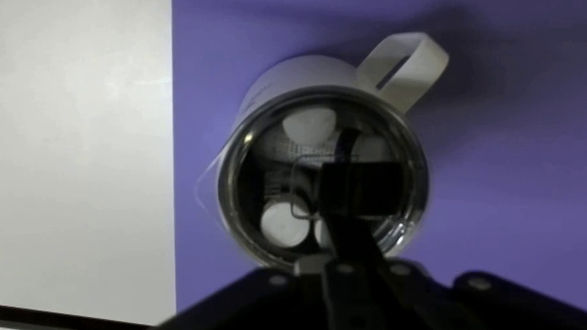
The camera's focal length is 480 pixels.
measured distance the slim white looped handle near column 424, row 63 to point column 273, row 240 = 3.8 inches
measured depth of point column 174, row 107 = 11.1 inches
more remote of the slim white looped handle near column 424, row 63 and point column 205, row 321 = the slim white looped handle near column 424, row 63
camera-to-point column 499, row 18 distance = 10.6 inches
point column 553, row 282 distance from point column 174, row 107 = 10.5 inches
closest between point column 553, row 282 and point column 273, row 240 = point column 273, row 240
